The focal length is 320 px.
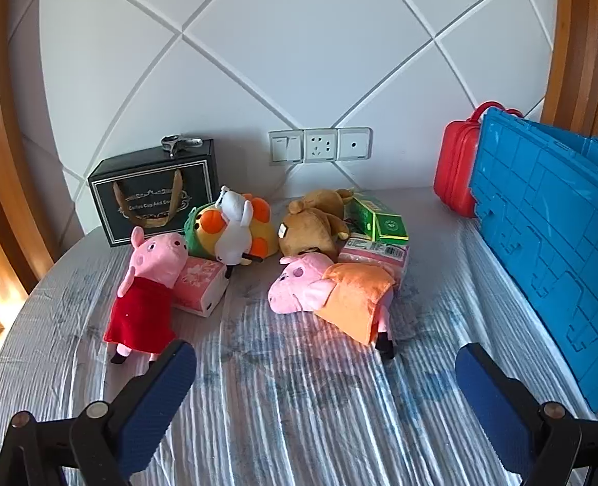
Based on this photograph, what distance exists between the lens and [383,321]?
41.4cm

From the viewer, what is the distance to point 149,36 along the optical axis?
50.0cm

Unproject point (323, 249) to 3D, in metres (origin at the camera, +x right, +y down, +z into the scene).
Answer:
(0.040, 0.011, 0.519)

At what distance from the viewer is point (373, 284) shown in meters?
0.417

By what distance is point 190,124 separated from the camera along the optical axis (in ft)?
2.094

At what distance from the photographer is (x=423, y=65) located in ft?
2.174

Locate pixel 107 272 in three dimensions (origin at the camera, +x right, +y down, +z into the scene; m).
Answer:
(-0.401, 0.058, 0.567)

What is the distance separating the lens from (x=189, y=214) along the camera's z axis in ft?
2.097

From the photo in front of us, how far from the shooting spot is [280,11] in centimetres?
53.6

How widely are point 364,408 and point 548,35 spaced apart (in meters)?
1.153

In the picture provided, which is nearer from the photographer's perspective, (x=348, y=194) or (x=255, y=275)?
(x=255, y=275)

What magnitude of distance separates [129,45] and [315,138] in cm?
48.8

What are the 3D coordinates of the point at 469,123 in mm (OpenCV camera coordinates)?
(394, -285, 622)

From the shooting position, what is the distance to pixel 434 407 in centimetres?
33.7

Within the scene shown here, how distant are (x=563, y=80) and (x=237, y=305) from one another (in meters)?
1.104

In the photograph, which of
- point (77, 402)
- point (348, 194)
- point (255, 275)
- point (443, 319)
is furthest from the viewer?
point (348, 194)

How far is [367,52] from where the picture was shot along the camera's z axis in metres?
0.624

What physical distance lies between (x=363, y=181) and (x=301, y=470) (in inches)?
27.76

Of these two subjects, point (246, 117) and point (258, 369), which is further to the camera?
point (246, 117)

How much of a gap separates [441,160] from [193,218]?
0.584m

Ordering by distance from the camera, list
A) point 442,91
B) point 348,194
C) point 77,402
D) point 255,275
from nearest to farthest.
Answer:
point 77,402, point 255,275, point 348,194, point 442,91

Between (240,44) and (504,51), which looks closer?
(240,44)

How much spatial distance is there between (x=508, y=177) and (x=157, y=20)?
76.3 centimetres
